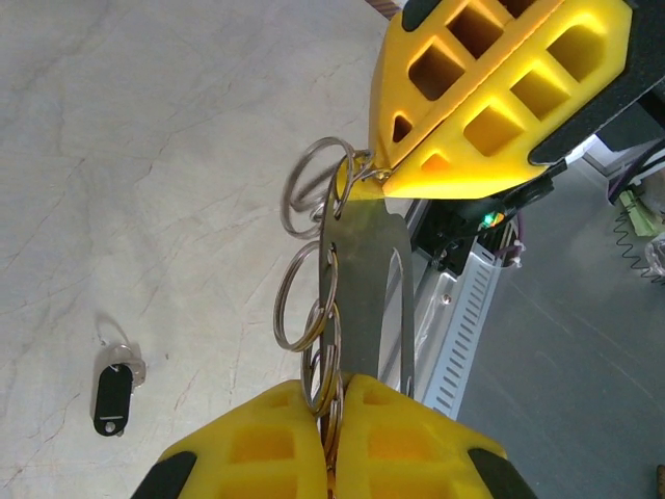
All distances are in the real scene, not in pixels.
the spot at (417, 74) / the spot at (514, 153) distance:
0.031 m
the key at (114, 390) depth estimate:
0.290 m
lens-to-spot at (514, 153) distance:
0.096 m
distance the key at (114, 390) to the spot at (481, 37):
0.310 m
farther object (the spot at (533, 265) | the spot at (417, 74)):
the spot at (533, 265)
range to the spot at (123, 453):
0.281 m
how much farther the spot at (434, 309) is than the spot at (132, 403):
0.146 m
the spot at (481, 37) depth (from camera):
0.093 m
